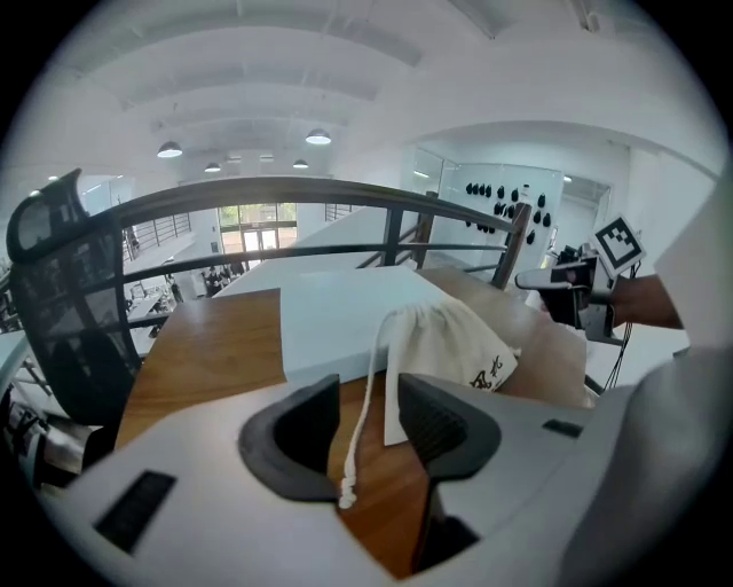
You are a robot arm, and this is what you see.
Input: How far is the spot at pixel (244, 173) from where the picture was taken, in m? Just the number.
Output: 4.053
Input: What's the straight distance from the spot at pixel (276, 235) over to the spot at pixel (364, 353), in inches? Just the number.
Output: 268.0
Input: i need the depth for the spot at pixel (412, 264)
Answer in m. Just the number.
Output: 2.824
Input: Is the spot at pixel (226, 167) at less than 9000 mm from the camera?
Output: Yes.
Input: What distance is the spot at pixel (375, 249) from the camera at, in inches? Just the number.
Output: 27.6
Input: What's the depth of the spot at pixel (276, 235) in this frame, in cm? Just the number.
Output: 575.6
